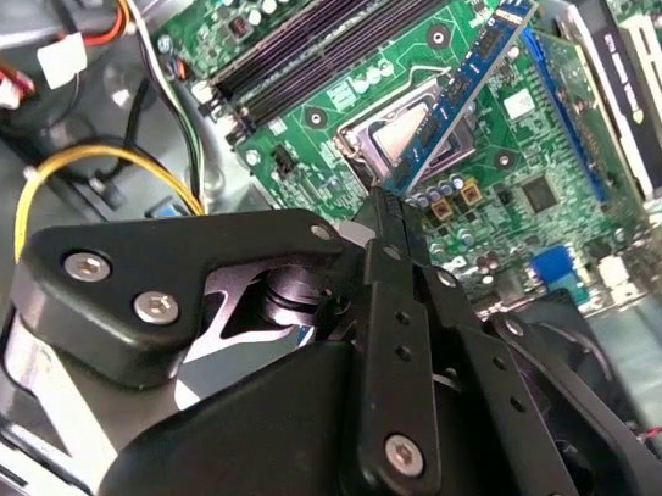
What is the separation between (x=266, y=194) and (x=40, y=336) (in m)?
0.230

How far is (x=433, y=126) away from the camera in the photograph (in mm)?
183

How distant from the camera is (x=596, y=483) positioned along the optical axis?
0.092 m

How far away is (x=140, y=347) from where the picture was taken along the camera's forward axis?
70 millimetres

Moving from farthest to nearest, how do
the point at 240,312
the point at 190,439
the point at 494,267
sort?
1. the point at 494,267
2. the point at 240,312
3. the point at 190,439

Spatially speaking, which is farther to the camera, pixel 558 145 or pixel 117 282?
pixel 558 145

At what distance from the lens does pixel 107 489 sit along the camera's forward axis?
55 millimetres

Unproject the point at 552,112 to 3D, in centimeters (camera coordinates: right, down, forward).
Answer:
(11.7, -7.1, 24.9)

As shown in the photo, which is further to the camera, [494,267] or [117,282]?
[494,267]

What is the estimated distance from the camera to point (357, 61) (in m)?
0.246

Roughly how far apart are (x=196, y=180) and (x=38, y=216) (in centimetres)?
9.2

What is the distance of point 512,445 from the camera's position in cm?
7.5

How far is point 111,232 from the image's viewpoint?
0.085m

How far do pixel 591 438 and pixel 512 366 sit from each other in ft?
0.074

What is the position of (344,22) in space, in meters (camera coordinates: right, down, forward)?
(0.007, -0.111, 0.237)

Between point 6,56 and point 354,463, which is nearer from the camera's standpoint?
point 354,463

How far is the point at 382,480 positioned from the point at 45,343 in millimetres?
53

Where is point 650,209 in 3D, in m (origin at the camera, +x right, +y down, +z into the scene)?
(0.136, -0.017, 0.198)

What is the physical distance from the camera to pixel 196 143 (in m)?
0.272

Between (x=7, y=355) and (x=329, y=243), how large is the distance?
0.229 ft

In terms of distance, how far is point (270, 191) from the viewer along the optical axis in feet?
0.948

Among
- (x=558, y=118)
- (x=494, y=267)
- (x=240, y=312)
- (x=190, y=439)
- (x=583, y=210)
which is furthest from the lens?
(x=494, y=267)

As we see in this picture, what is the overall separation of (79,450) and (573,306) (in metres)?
0.220
